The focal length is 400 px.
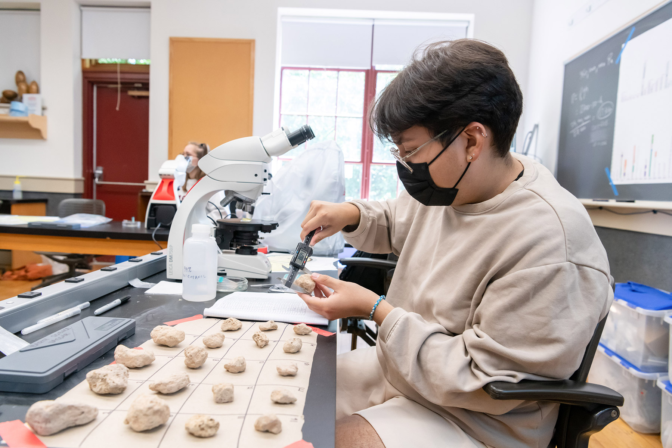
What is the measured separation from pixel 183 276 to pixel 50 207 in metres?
4.24

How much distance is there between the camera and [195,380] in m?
0.66

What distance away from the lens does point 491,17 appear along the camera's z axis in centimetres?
391

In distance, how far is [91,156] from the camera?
464cm

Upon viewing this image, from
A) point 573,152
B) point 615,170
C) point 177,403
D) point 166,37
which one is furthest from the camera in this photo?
point 166,37

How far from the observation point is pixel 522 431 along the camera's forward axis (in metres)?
0.78

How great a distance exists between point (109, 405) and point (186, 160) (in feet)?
6.35

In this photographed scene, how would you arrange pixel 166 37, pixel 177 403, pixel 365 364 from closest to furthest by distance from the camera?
1. pixel 177 403
2. pixel 365 364
3. pixel 166 37

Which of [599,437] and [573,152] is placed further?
[573,152]

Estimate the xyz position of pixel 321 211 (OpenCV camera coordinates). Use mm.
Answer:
(-41, -36, 1131)

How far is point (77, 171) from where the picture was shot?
4.40m

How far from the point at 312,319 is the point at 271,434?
0.44m

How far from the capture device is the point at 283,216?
224 centimetres

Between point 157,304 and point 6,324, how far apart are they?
0.32 m

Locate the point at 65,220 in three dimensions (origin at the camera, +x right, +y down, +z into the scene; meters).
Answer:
(-1.78, -0.03, 2.60)

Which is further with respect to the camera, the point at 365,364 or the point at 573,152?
the point at 573,152

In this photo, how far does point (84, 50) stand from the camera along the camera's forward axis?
14.1ft

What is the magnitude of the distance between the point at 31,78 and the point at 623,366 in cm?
581

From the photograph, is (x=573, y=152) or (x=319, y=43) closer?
(x=573, y=152)

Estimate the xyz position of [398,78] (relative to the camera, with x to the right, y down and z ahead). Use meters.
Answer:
(0.14, -0.32, 0.87)

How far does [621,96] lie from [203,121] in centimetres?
355

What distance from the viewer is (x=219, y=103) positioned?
4.09 metres

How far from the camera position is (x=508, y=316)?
712 mm
